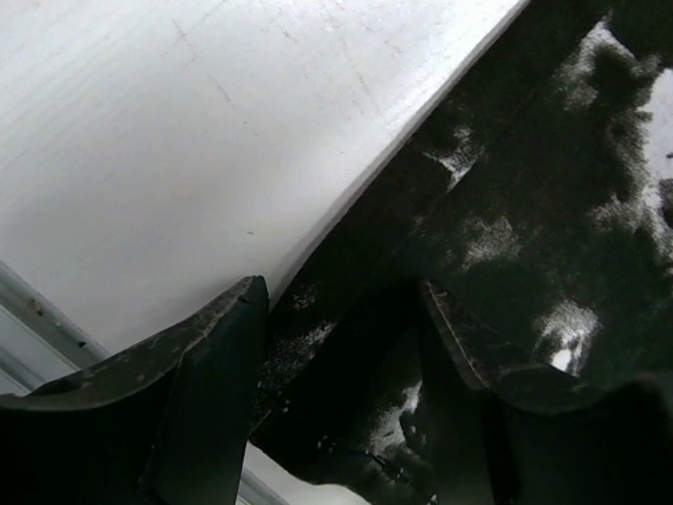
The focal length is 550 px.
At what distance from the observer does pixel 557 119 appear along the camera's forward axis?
5.48 inches

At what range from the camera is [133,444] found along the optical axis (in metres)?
0.07

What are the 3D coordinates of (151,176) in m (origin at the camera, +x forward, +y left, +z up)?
(0.138, 0.046, 0.019)

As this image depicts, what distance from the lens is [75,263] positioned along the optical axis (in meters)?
0.14

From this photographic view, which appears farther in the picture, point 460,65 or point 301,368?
point 301,368

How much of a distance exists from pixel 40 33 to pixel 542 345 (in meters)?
0.15

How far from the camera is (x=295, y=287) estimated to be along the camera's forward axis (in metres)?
0.15

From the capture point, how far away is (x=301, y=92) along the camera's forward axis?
13.5cm

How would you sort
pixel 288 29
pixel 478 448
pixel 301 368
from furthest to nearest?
pixel 301 368 > pixel 288 29 > pixel 478 448

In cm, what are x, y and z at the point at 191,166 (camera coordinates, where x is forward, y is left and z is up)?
(13.9, 3.7, 2.2)

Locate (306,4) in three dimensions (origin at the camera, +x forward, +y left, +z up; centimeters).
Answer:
(12.7, 0.7, 5.9)

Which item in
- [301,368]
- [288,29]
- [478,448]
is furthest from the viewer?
[301,368]

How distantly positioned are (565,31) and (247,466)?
0.16m

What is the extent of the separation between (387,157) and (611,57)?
0.06m

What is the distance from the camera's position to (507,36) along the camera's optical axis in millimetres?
135

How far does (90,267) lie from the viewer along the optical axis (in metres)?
0.14

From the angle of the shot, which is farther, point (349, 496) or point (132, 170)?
point (349, 496)

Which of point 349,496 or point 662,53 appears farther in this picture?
point 349,496

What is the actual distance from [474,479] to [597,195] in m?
0.10

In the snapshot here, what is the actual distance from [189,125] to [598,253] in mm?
120

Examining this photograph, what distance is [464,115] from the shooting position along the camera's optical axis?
0.14m

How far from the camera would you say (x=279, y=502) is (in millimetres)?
182
